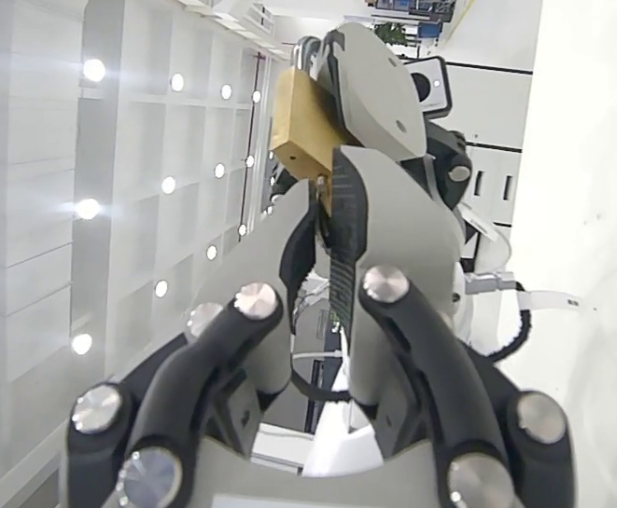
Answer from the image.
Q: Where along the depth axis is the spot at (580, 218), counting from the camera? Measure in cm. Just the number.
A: 42.1
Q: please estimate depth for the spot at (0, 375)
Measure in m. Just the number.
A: 4.246
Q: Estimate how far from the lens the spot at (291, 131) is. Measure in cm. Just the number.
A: 15.1
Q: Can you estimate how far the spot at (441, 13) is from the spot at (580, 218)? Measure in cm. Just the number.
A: 642.5
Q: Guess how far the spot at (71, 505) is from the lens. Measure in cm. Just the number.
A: 7.6
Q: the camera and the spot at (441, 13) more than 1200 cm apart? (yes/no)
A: no
